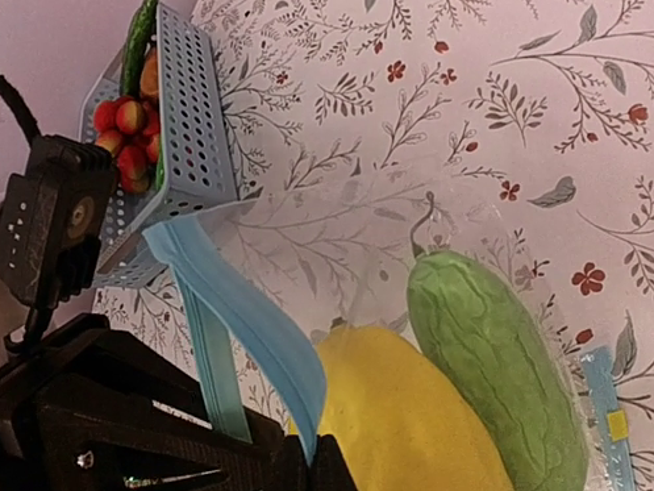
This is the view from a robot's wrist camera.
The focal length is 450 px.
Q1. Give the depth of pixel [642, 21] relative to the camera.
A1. 19.5 cm

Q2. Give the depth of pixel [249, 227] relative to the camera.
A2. 38.5 cm

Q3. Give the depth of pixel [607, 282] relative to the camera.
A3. 19.9 cm

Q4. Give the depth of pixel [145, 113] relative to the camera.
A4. 47.0 cm

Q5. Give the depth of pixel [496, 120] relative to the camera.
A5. 25.4 cm

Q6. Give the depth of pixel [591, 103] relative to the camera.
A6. 21.5 cm

